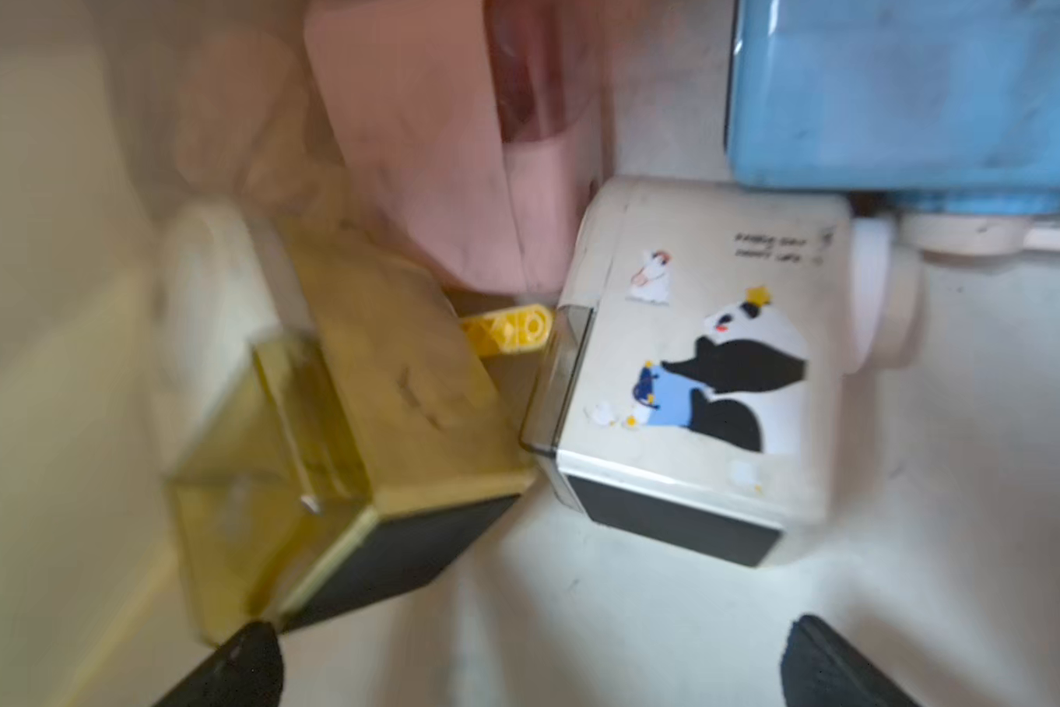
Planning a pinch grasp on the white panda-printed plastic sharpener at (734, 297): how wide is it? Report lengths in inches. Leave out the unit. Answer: 2.5
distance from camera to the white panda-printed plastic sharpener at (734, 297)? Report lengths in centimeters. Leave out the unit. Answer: 12.0
